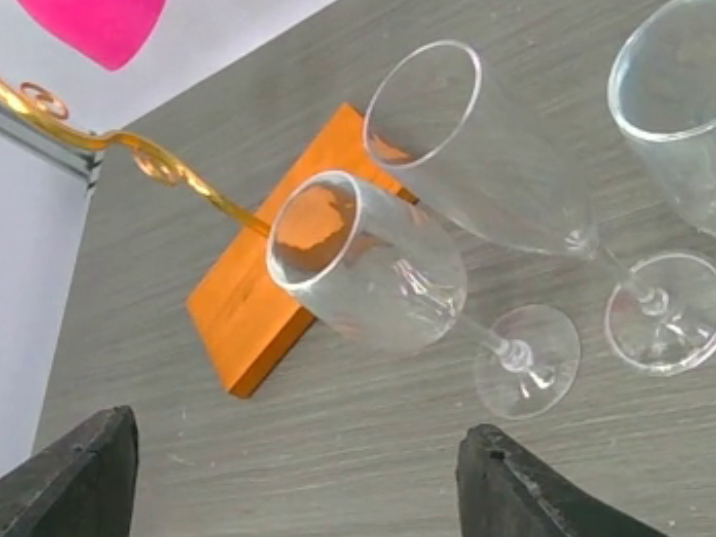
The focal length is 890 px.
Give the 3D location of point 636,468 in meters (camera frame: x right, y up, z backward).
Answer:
(0.138, -0.100, -0.442)

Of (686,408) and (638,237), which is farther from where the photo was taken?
(638,237)

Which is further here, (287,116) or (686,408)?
(287,116)

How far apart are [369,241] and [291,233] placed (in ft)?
0.154

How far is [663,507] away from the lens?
1.393 feet

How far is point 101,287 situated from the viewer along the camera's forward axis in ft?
2.946

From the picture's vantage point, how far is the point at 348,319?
0.403 metres

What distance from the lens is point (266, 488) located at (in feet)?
2.013

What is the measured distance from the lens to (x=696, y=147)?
29.1 centimetres

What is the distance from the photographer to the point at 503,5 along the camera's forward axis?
0.655 m

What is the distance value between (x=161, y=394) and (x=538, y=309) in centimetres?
36.4

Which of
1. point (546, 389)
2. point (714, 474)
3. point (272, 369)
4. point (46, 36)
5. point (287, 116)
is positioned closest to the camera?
point (714, 474)

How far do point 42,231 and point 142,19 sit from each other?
50.6cm

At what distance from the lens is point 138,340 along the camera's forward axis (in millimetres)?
810

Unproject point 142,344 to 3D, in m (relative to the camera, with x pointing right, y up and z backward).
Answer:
(-0.197, -0.070, -0.800)

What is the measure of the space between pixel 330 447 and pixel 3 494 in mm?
495

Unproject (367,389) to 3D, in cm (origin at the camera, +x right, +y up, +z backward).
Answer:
(0.5, -8.1, -58.7)

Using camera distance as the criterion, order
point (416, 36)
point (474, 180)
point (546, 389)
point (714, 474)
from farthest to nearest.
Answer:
point (416, 36), point (546, 389), point (714, 474), point (474, 180)

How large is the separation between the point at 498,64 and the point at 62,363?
53.2cm

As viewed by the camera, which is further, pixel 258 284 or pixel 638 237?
pixel 258 284

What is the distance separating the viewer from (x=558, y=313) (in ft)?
1.682

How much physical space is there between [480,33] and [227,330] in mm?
288

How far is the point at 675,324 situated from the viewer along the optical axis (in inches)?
18.15
